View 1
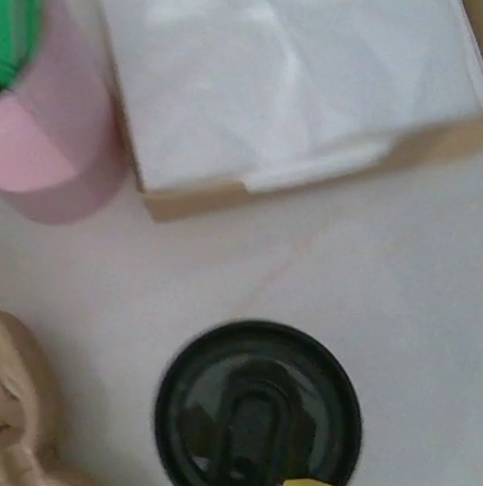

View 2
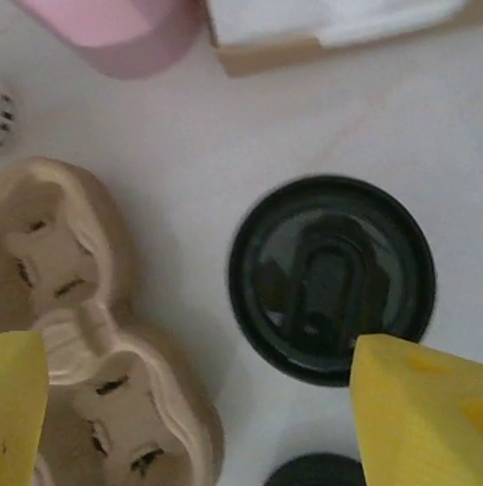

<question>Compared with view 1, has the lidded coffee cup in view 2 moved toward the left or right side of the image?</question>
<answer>right</answer>
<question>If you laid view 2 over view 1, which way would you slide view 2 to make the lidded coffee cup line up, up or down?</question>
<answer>down</answer>
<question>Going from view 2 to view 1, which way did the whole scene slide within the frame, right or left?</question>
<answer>left</answer>
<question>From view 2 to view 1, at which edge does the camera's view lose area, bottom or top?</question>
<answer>bottom</answer>
